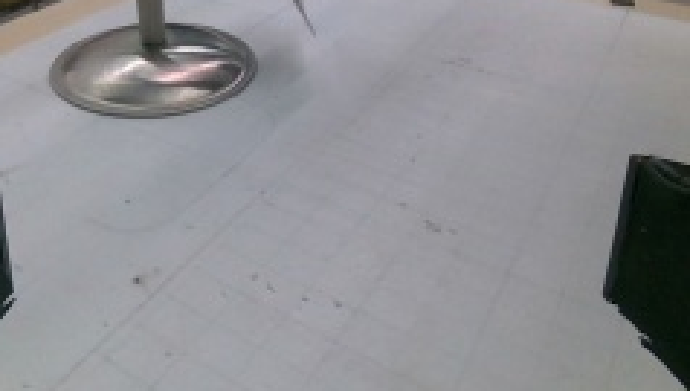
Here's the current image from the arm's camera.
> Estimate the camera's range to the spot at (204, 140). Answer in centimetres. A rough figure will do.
Approx. 37 cm.
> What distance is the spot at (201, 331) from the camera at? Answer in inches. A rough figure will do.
Approx. 10 in.
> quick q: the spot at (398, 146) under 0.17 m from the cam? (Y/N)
N.
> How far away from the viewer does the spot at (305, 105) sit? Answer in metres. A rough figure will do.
Approx. 0.42 m.
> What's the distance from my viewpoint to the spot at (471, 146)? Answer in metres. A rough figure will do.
Approx. 0.39 m.
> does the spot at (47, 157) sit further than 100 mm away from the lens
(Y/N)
Y.
